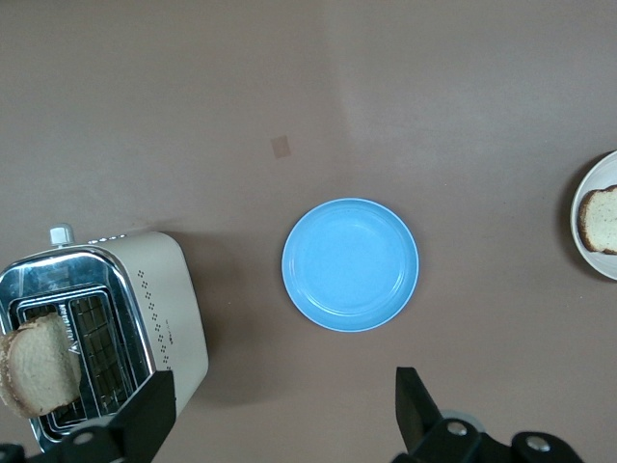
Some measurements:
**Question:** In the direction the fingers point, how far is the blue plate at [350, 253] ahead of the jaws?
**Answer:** About 39.5 cm.

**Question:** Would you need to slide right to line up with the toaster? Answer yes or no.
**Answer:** No.

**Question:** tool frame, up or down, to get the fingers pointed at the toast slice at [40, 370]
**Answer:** Down.

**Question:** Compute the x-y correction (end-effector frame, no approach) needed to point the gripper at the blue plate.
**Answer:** 6.8 cm right; 0.1 cm up.

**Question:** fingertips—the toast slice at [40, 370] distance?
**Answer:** About 36.2 cm.

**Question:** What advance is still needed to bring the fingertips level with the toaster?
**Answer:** About 23.0 cm.

